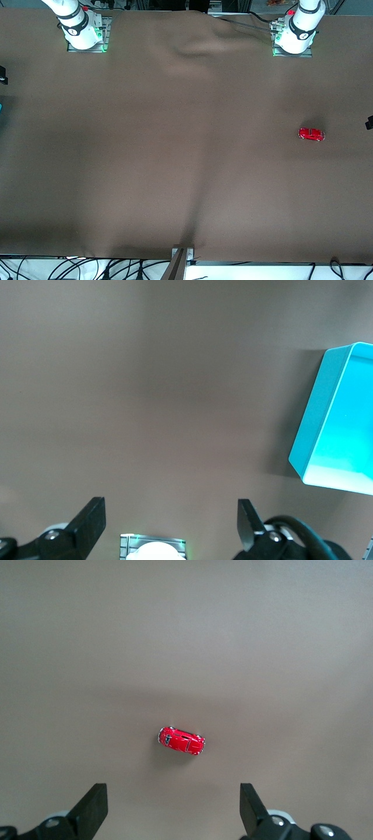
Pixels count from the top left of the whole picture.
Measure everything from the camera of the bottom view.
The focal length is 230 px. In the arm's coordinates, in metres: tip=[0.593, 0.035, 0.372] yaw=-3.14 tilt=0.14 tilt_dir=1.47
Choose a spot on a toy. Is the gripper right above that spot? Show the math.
Toy: pixel (182, 741)
Where the gripper would land: (186, 693)
Offset right in the picture ≈ -0.010 m
Offset up in the picture ≈ -0.102 m
Picture right, in the arm's axes = (cos(yaw), sin(yaw)) = (cos(-3.14), sin(-3.14)) = (-1.000, -0.002)
Picture up, in the arm's axes = (-sin(yaw), cos(yaw)) = (0.002, -1.000)
Move = offset right × picture right + offset up × picture up = -0.010 × (-1.000, -0.002) + (-0.102) × (0.002, -1.000) = (0.010, 0.102) m
Target = tip + move = (0.593, 0.035) + (0.010, 0.102) = (0.603, 0.137) m
Length of the move = √(0.010² + 0.102²) = 0.102 m
Lined up (within 0.02 m)? 0.102 ≥ 0.02, so no
